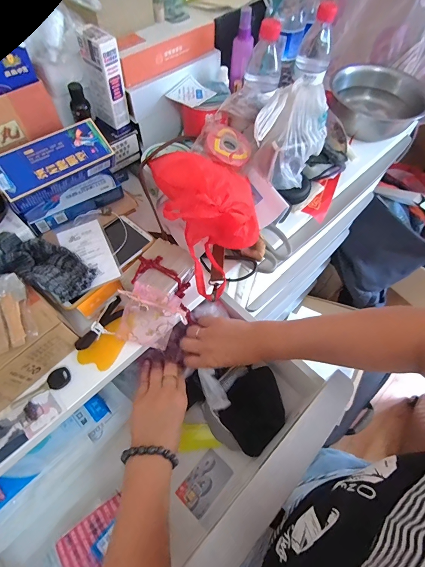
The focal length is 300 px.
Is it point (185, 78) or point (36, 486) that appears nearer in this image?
point (36, 486)

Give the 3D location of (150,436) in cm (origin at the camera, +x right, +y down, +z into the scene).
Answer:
(-8.2, 20.2, 39.9)

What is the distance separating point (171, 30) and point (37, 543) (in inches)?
31.97

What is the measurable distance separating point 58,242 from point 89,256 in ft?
0.16

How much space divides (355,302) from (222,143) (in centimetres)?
89.9

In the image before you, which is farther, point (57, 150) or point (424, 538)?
point (57, 150)

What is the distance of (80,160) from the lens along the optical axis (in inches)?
16.33

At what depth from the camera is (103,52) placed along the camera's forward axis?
407 millimetres

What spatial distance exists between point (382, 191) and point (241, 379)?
902mm

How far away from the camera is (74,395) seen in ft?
1.29

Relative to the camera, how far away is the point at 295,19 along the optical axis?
0.55 m

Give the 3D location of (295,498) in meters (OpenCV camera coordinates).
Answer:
(0.125, 0.324, 0.453)

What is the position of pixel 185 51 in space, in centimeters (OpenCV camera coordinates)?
(-4.5, -38.3, 49.6)

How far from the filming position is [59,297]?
372 millimetres

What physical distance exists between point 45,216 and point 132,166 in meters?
0.22

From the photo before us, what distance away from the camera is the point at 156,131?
0.58 meters

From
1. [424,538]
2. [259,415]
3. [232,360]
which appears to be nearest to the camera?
[424,538]

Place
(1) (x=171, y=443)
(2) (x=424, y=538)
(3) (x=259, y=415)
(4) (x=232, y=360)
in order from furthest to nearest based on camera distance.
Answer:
1. (3) (x=259, y=415)
2. (4) (x=232, y=360)
3. (1) (x=171, y=443)
4. (2) (x=424, y=538)

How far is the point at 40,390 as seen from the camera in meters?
0.39

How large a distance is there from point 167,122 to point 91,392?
487mm

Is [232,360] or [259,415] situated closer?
[232,360]

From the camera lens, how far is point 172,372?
0.45 metres

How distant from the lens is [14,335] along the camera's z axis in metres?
0.34
